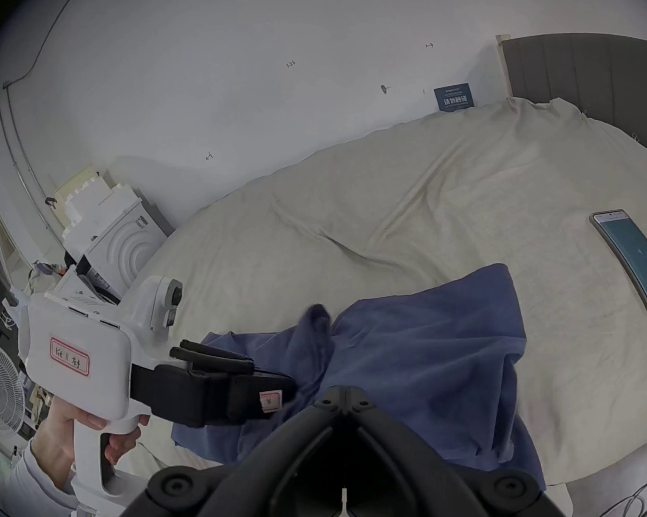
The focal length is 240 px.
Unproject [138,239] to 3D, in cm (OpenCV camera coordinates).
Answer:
(-118.4, -15.0, 126.6)

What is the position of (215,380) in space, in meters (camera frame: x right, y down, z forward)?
(-0.071, 0.075, 0.131)

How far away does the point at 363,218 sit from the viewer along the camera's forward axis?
1.322ft

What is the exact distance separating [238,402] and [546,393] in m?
0.236

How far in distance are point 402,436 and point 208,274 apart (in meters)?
0.568

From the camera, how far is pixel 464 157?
41.7 centimetres

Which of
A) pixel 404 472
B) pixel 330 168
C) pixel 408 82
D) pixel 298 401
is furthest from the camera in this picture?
pixel 408 82

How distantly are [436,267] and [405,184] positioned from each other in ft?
0.782

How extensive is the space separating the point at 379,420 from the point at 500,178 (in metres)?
0.425

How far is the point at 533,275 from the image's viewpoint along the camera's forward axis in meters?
0.190

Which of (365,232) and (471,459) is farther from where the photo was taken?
(365,232)

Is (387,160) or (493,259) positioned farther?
(387,160)

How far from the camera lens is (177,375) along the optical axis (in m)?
0.120

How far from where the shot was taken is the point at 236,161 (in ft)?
4.078

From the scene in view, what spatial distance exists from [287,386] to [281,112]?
4.000 ft

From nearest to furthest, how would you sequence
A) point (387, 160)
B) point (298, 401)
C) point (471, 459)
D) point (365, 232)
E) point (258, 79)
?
point (471, 459)
point (298, 401)
point (365, 232)
point (387, 160)
point (258, 79)

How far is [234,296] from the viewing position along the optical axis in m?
0.412

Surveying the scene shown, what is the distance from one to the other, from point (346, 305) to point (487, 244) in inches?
7.50

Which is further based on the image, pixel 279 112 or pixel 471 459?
pixel 279 112

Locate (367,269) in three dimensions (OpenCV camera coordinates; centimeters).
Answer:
(5.7, 1.4, 31.1)

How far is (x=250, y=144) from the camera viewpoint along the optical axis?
1.173 metres

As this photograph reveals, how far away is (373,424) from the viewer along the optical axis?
0.206ft

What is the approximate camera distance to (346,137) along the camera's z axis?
108.9cm
